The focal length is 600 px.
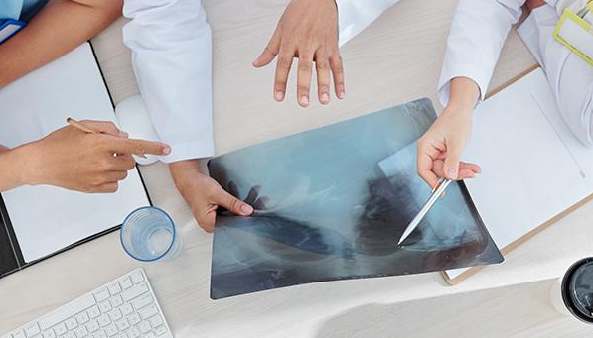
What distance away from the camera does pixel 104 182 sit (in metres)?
0.86

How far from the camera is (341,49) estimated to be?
97 cm

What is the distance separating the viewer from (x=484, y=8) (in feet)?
3.01

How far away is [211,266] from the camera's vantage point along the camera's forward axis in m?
0.88

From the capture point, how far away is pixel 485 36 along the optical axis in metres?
0.90

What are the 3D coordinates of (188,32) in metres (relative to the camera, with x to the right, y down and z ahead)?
(-0.17, -0.22, 0.96)

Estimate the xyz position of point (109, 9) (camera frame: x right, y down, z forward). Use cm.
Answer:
(-31, -26, 100)

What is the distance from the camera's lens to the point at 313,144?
2.98 ft

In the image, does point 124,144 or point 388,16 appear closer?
point 124,144

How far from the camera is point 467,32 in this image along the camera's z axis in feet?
2.95

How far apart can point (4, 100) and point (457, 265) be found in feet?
2.49

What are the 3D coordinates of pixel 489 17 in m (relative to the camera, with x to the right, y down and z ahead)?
(0.29, -0.23, 0.91)

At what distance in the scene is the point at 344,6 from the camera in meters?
0.93

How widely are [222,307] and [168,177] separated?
22cm

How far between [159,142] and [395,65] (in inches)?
15.2

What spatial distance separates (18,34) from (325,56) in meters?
0.52

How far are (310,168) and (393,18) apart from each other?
0.29 m

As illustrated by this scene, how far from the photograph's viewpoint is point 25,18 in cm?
107

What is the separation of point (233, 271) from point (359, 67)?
38 centimetres
